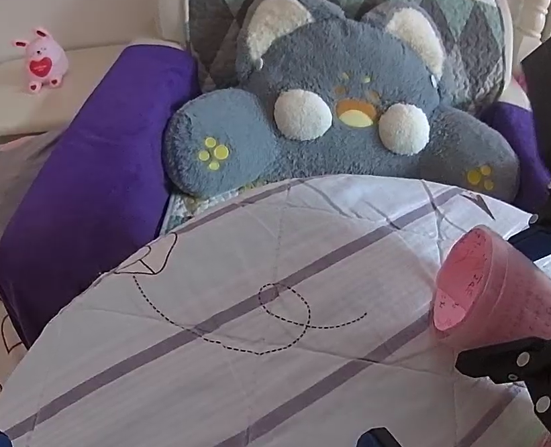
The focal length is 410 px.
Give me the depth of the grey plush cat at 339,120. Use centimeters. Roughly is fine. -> 70 cm
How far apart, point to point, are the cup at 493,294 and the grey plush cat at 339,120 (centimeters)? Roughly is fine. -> 56 cm
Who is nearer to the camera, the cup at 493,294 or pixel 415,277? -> The cup at 493,294
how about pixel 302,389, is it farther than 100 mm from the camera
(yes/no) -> Yes
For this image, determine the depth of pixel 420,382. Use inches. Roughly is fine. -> 8 in
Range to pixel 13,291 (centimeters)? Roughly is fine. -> 43 cm
